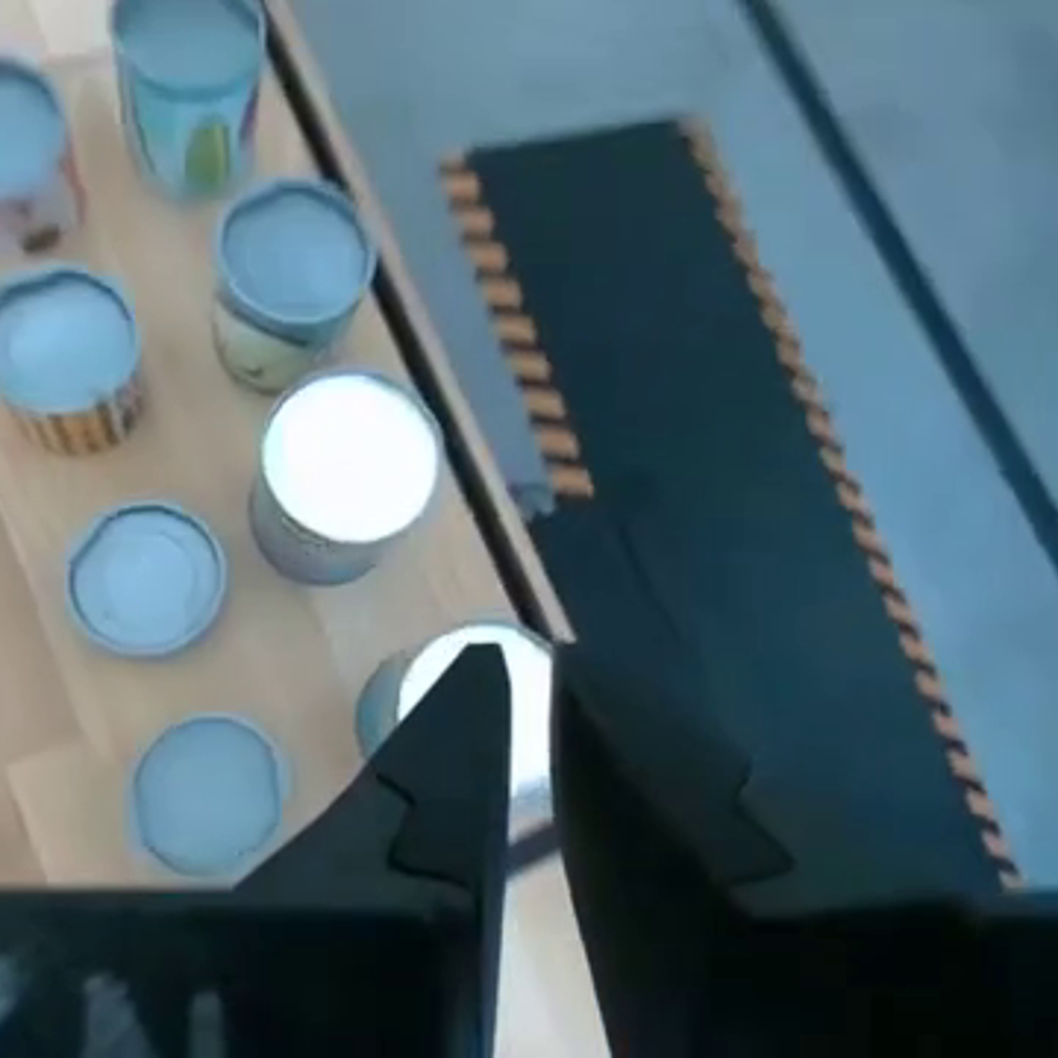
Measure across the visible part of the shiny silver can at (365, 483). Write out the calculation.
Physical size ≈ 6.3 cm
Endpoints: (260, 462), (430, 496)
Size in the image = √((430 - 260)² + (496 - 462)²) = 173 px
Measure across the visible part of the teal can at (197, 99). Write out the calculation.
Physical size ≈ 5.8 cm
Endpoints: (121, 99), (257, 99)
Size in the image = 257 - 121 = 136 px
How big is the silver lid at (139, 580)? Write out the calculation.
Physical size ≈ 6.2 cm
Endpoints: (69, 580), (224, 580)
Size in the image = 224 - 69 = 155 px
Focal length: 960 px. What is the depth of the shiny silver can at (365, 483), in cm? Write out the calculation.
Distance from the camera = focal length × physical size / size in the image = 960 × 6.3 / 173 = 35.0 cm
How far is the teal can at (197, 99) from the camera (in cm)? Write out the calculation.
Distance from the camera = focal length × physical size / size in the image = 960 × 5.8 / 136 = 40.9 cm
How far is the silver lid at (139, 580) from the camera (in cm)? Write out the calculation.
Distance from the camera = focal length × physical size / size in the image = 960 × 6.2 / 155 = 38.4 cm
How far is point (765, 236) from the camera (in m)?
1.67
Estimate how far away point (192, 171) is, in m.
0.44
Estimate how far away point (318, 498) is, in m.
0.34
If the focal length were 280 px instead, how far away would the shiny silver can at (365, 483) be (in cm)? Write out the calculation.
Distance from the camera = focal length × physical size / size in the image = 280 × 6.3 / 173 = 10.2 cm
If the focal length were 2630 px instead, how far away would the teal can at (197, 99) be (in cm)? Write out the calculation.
Distance from the camera = focal length × physical size / size in the image = 2630 × 5.8 / 136 = 112.2 cm
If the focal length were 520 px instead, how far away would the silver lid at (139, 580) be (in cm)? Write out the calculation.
Distance from the camera = focal length × physical size / size in the image = 520 × 6.2 / 155 = 20.8 cm
